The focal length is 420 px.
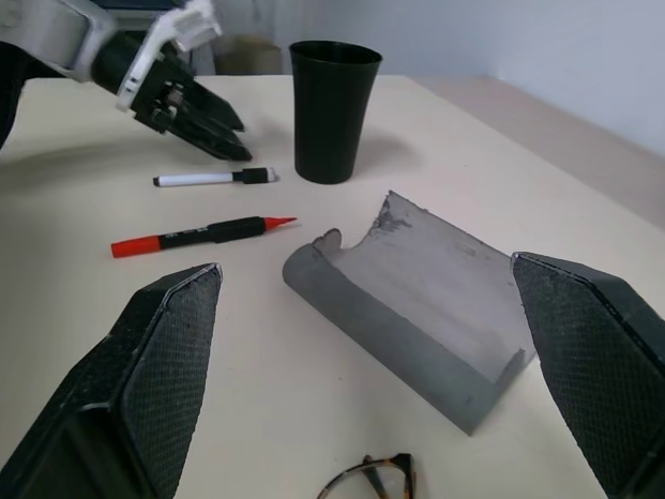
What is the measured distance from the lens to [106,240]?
12.15 inches

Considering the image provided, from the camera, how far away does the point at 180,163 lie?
40.9 cm

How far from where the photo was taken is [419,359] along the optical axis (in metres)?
0.229

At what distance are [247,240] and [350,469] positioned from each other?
18.5 cm

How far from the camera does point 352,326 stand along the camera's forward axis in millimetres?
254

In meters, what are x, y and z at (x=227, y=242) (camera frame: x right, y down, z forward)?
(-0.079, -0.005, 0.321)

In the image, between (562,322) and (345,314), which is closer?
(562,322)

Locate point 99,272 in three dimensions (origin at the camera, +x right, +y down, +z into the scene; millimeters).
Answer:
(-157, 15, 281)

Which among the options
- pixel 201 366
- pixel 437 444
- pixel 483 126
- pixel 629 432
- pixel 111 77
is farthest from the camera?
pixel 483 126

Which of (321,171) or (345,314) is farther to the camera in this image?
(321,171)

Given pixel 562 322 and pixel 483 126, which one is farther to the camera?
pixel 483 126

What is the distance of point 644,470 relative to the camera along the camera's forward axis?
6.1 cm

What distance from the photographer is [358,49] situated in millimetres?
381

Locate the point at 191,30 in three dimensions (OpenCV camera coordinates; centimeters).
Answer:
(-11.7, -18.1, 34.7)

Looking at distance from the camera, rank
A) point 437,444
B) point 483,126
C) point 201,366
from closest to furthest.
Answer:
point 201,366, point 437,444, point 483,126

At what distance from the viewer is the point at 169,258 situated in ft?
0.982

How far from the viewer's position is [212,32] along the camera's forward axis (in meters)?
0.354

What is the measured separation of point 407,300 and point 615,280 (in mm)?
214

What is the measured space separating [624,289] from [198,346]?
3.06 inches

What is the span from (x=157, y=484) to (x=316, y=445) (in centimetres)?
15.0

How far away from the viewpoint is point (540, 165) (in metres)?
0.508

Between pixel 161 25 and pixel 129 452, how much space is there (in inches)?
14.47

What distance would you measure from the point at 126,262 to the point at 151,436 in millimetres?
257
